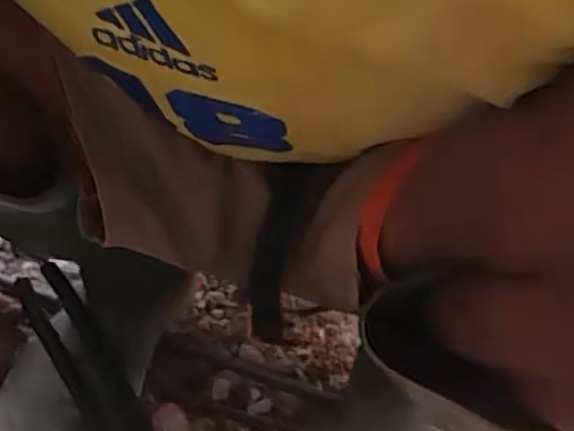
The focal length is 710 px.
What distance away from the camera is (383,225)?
14.38 inches

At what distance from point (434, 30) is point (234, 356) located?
497mm

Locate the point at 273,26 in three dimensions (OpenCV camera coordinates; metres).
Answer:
(-0.005, -0.056, 0.221)

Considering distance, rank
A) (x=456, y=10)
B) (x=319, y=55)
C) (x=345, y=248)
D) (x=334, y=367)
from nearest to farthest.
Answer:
(x=456, y=10), (x=319, y=55), (x=345, y=248), (x=334, y=367)

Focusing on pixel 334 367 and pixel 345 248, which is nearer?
pixel 345 248

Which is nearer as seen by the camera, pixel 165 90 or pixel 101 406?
pixel 165 90

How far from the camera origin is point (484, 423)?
1.120ft

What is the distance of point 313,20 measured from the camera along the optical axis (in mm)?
214

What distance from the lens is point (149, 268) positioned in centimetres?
58.6

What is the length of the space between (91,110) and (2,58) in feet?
0.171

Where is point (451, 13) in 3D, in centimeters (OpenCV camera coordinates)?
(4.3, -5.4, 20.5)

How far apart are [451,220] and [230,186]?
0.171 meters

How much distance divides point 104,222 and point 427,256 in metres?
0.174

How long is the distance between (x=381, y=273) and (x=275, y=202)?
9.4 centimetres

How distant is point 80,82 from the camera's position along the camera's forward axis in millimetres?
366

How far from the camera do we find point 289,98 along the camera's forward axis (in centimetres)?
28.2

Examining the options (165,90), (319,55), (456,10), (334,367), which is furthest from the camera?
(334,367)

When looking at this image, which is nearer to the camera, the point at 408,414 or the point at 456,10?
the point at 456,10

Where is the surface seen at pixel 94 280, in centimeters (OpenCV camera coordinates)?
(-15.6, 5.2, 56.0)

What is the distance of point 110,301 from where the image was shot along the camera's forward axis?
560 mm

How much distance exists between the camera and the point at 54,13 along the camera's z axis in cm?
27.5

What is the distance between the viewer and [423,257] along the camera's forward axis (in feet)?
1.124

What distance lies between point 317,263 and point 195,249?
0.078 meters
